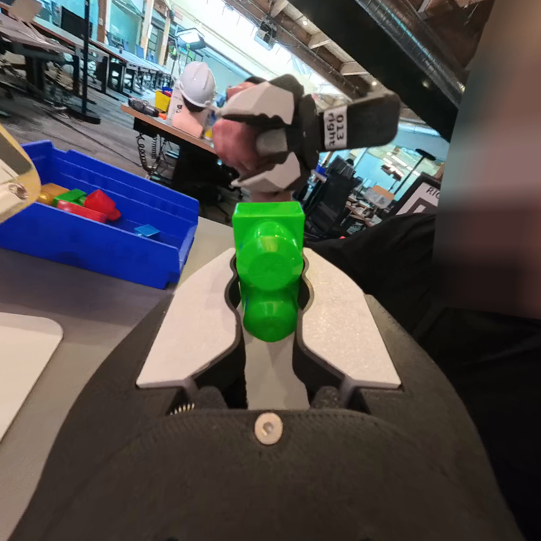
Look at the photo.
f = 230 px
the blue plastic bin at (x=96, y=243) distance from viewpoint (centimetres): 32.6
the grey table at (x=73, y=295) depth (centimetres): 32.0
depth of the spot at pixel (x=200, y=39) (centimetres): 272.4
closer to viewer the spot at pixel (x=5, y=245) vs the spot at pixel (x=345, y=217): spot at pixel (x=5, y=245)
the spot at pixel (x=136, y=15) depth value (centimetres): 483.9
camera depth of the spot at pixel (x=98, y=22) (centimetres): 460.8
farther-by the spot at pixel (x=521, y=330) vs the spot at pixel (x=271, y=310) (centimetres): 16.4
